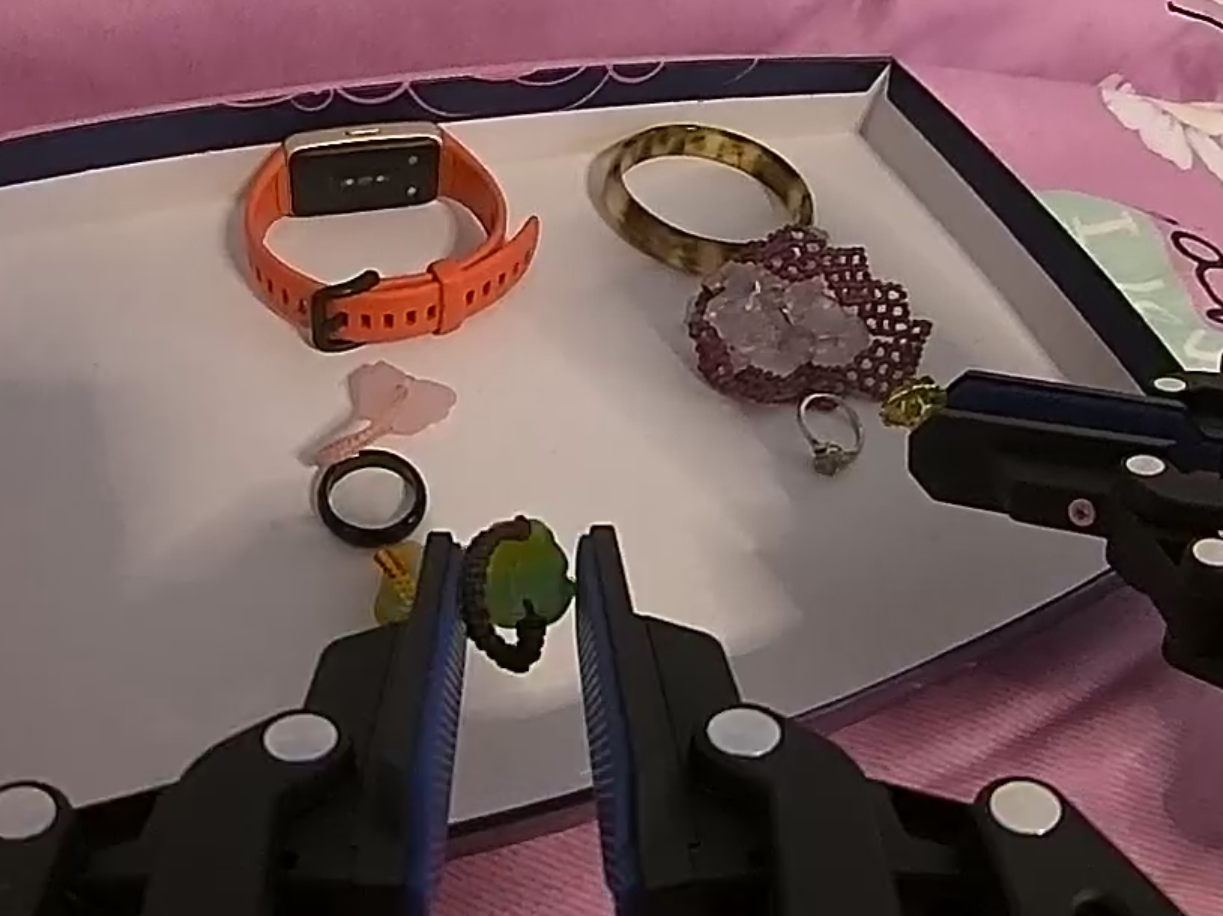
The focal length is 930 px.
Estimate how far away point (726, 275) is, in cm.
21.6
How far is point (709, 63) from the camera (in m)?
0.27
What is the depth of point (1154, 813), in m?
0.14
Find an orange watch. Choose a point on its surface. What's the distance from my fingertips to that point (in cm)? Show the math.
Where the fingertips would meet: pixel (512, 564), depth ≈ 13.1 cm
Orange watch: pixel (400, 165), depth ≈ 23.9 cm
Forward = object depth − fingertip depth = 23.9 − 13.1 = 10.8 cm
Right of the fingertips ≈ -3.0 cm
Down from the fingertips ≈ -7.6 cm
Distance = √(forward² + right² + down²) = √(10.8² + (-3.0)² + (-7.6)²) = 13.5 cm
